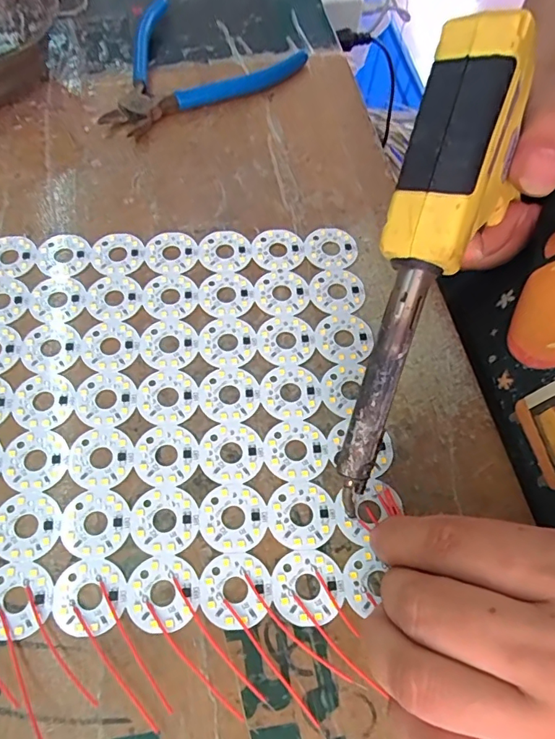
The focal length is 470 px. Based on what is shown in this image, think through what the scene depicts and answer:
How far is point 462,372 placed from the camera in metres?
0.251

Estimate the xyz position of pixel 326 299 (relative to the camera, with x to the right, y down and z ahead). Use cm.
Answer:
(2.7, -3.7, 26.8)

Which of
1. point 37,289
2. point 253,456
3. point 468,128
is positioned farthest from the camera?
point 37,289

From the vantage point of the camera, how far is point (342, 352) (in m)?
0.252

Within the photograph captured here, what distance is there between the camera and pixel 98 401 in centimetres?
23.0

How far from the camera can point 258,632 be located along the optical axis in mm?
184

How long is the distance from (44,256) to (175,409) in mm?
125

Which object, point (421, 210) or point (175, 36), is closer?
point (421, 210)

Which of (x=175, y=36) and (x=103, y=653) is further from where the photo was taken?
(x=175, y=36)

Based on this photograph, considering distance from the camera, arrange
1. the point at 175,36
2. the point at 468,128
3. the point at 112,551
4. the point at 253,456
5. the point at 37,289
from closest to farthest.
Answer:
the point at 468,128
the point at 112,551
the point at 253,456
the point at 37,289
the point at 175,36

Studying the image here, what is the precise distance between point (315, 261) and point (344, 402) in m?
0.090

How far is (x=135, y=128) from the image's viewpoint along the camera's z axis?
1.066 ft

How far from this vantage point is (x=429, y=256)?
0.573 feet

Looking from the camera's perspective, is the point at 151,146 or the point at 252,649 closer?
the point at 252,649

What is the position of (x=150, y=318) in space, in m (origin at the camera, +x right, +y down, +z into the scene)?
(-0.069, -0.026, 0.255)

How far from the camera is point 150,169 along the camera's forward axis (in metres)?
0.310

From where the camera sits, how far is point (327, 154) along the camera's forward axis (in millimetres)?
329

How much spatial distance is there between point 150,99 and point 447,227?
0.248 meters

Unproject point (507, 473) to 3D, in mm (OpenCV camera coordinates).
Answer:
(108, 50, 226)

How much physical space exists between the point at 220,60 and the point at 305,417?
0.973 feet

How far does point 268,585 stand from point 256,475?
0.049 metres

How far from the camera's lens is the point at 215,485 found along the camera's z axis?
0.213 meters

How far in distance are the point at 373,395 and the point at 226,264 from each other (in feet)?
0.431
